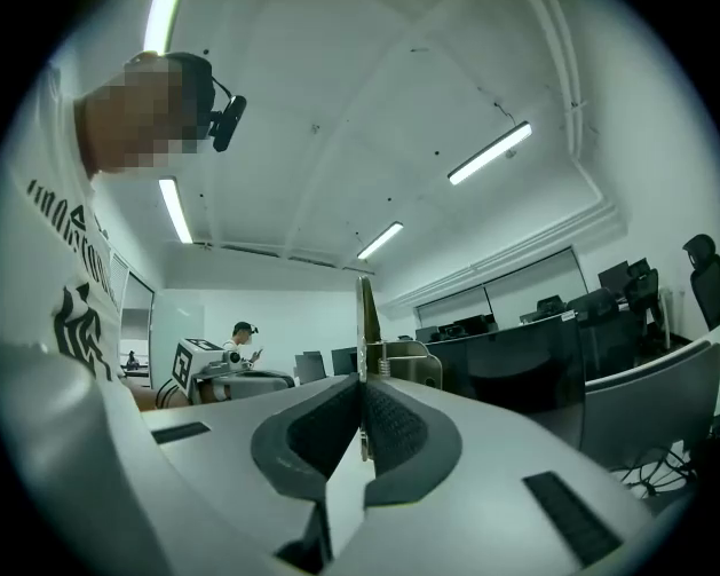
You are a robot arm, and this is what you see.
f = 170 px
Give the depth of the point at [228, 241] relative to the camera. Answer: 320.2 cm
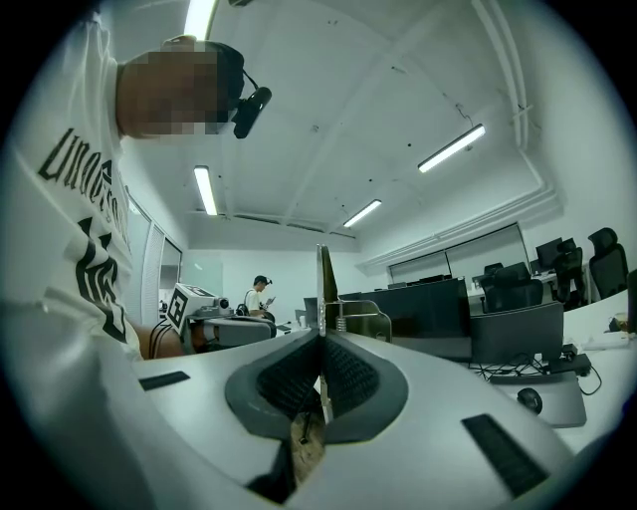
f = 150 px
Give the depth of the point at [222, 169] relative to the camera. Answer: 243.1 cm
